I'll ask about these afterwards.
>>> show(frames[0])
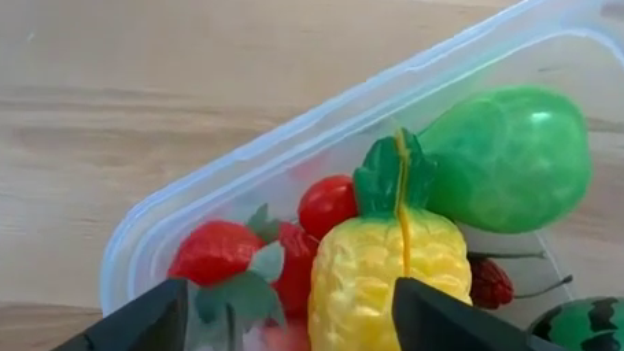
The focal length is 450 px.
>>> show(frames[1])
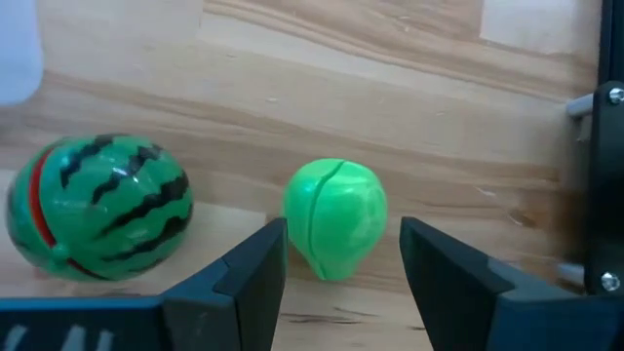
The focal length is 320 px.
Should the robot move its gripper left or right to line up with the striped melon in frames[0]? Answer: right
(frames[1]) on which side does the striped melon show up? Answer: left
